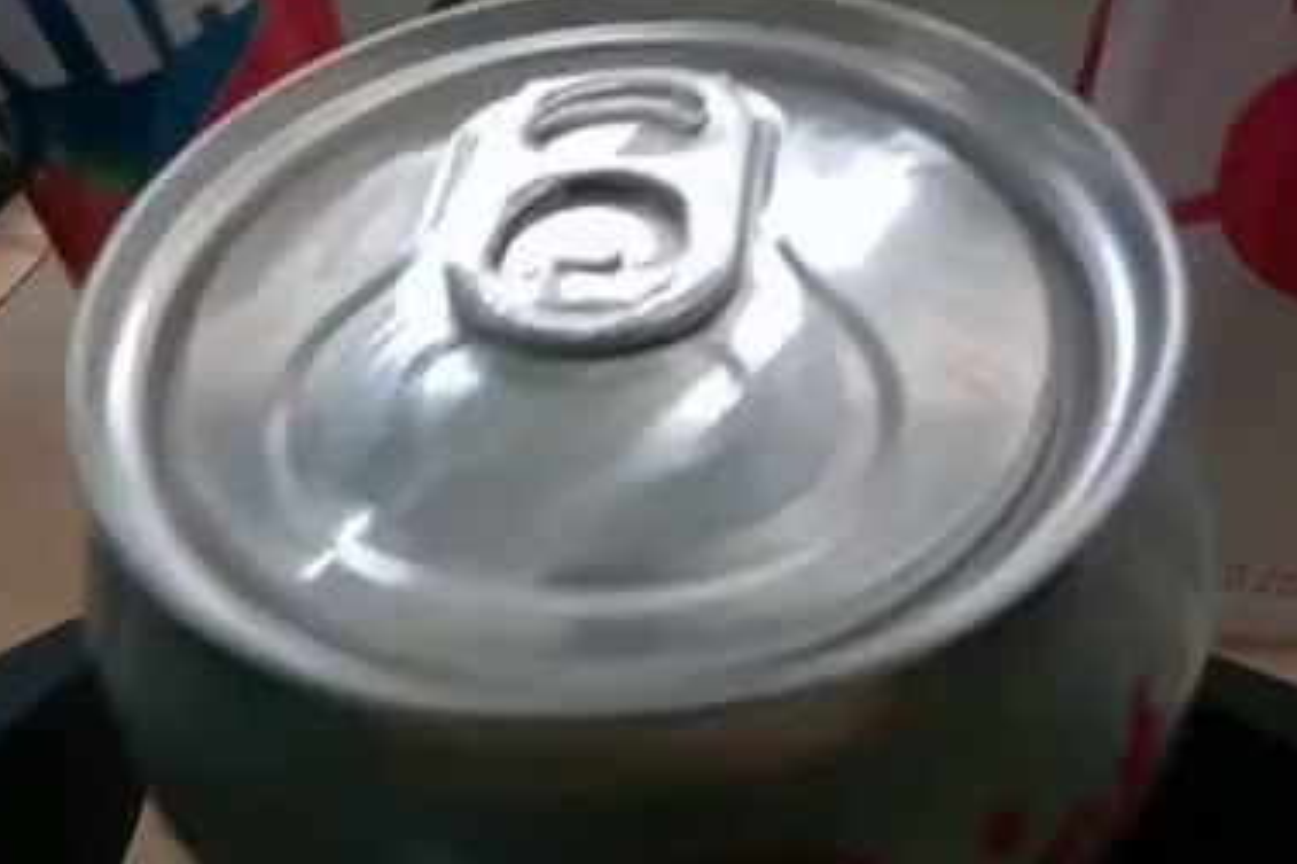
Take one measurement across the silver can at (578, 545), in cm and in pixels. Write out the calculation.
Real span: about 6.5 cm
Edges: (94, 583), (1185, 499)
Span in the image = sqrt((1185 - 94)^2 + (583 - 499)^2) = 1094 px
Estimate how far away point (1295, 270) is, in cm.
11.7
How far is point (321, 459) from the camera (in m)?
0.068
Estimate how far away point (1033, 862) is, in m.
0.065
